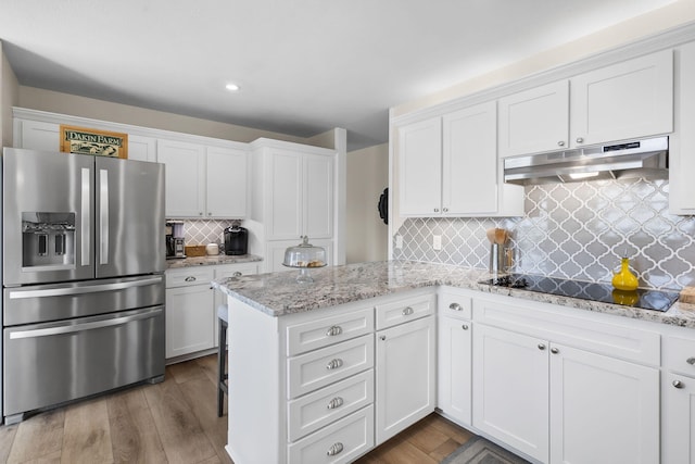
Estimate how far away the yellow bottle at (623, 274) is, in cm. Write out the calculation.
Endpoints: (625, 257), (625, 291)
Real span ~ 17.9 cm
Span in pixels = 291 - 257 = 34 px
Focal length ~ 340 px
Depth = focal length * real span / span in pixels = 340 * 17.9 / 34 = 179.0 cm
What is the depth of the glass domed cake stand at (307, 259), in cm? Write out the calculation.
Endpoints: (324, 248), (297, 281)
Real span ~ 24.7 cm
Span in pixels = sqrt((324 - 297)**2 + (281 - 248)**2) = 43 px
Depth = focal length * real span / span in pixels = 340 * 24.7 / 43 = 195.3 cm
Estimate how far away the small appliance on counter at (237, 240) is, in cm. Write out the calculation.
Endpoints: (235, 224), (235, 255)
Real span ~ 35.0 cm
Span in pixels = 255 - 224 = 31 px
Depth = focal length * real span / span in pixels = 340 * 35.0 / 31 = 383.9 cm
